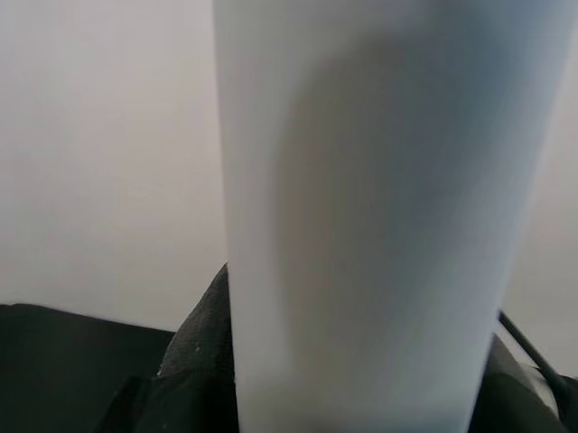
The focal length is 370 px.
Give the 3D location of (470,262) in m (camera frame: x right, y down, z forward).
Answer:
(0.031, 0.008, 0.064)

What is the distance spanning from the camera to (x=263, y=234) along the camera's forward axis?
65mm

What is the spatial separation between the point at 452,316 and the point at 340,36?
0.050 m

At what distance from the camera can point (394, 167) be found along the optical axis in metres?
0.056

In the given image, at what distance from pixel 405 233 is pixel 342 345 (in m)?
0.023

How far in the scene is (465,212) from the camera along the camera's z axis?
6.0 cm

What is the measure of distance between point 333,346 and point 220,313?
0.084ft

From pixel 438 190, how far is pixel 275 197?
0.026 meters

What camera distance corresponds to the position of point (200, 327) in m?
0.074

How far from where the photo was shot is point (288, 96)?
0.052 meters

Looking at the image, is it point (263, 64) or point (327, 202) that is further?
point (263, 64)

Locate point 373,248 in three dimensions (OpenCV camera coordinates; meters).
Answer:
(0.013, 0.005, 0.059)

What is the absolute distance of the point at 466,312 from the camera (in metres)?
0.066

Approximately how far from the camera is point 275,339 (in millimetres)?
67

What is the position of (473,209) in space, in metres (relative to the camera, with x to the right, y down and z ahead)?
(0.030, -0.001, 0.060)

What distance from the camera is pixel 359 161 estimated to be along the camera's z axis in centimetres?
5.6

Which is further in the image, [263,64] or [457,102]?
[263,64]

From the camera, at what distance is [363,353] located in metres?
0.063
